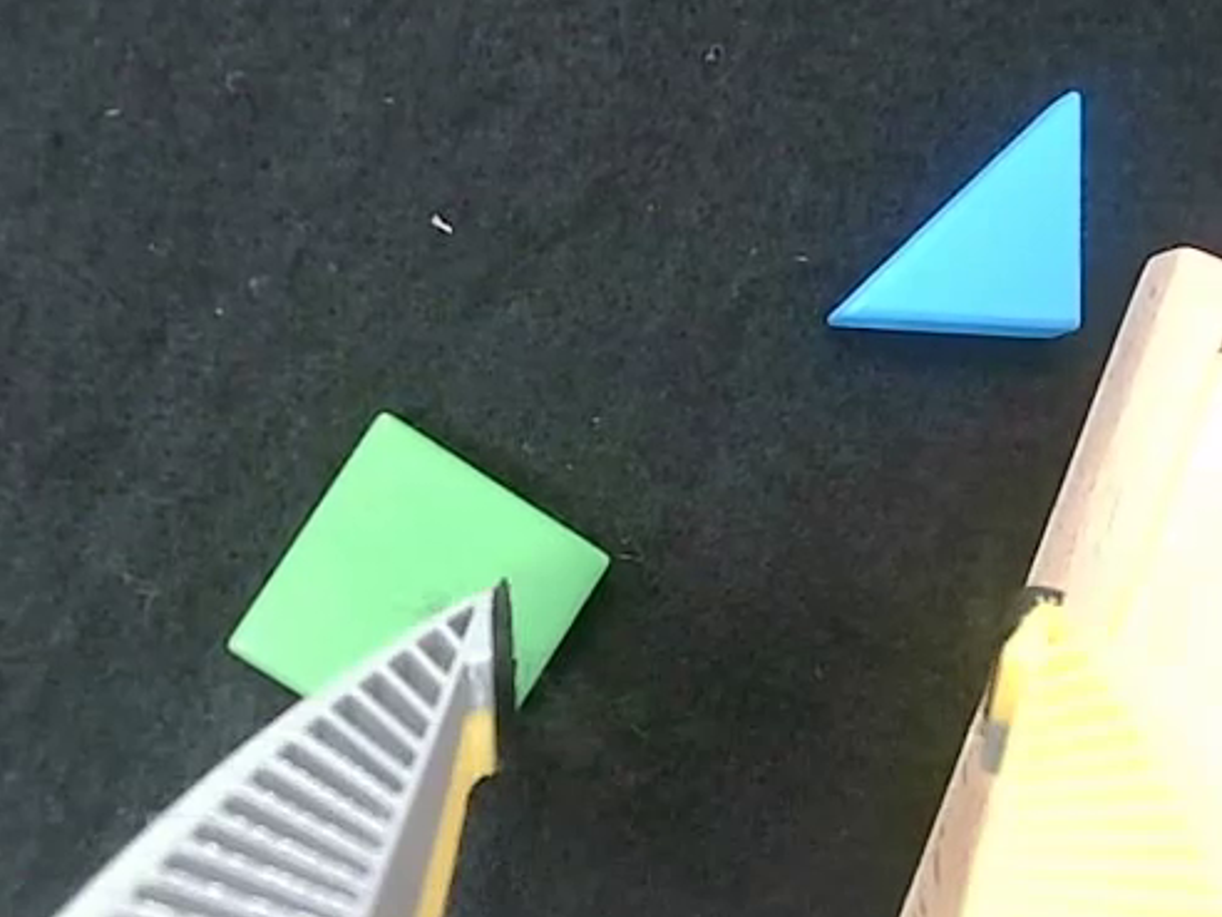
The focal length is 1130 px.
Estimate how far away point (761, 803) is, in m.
0.155
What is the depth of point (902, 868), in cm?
15.7
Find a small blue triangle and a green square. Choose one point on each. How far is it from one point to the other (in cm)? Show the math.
Small blue triangle: at (992, 267), depth ≈ 15.7 cm
Green square: at (411, 530), depth ≈ 14.3 cm
Offset in the image plane ≈ 8.7 cm
Depth offset = 15.7 - 14.3 = 1.4 cm
Total distance = √(offset in the image plane² + depth offset²) = √(8.7² + 1.4²) = 8.8 cm
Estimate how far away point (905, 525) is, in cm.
16.0
